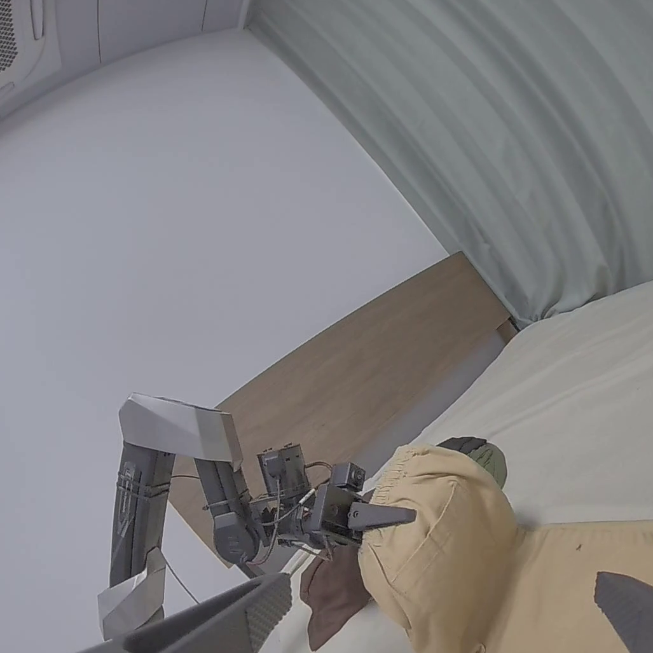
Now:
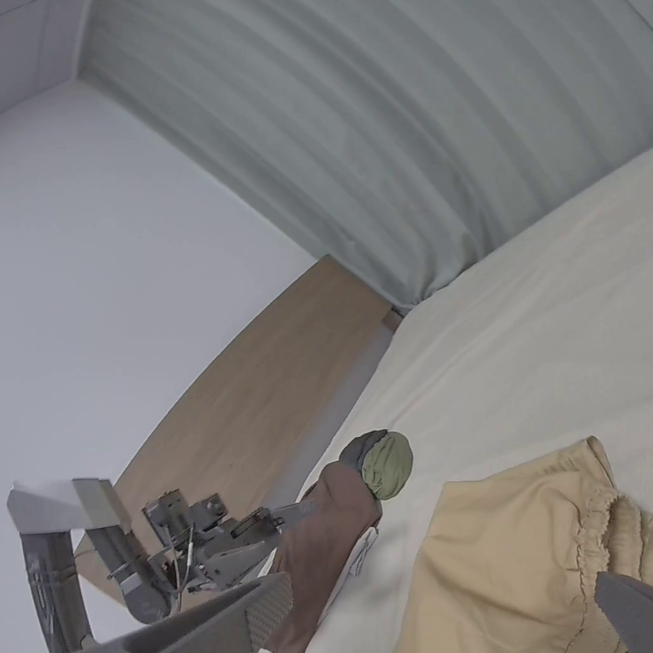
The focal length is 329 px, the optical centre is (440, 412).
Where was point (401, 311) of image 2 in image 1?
[518, 324]
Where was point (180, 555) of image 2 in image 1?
[282, 508]
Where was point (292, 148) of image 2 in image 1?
[450, 142]
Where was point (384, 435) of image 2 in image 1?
[482, 444]
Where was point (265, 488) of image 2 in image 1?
[349, 455]
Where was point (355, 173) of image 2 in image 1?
[507, 180]
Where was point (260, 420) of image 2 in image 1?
[361, 391]
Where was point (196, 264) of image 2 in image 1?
[337, 230]
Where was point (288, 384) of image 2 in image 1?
[396, 366]
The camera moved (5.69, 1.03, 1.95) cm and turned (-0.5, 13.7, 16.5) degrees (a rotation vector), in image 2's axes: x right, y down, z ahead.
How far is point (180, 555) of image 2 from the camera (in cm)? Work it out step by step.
Match in image 1: (282, 508)
Lens distortion: too large to triangulate
Depth by eye: about 29.3 cm
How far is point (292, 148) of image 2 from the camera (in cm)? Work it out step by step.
Match in image 1: (450, 142)
Lens distortion: too large to triangulate
Depth by eye: about 102.3 cm
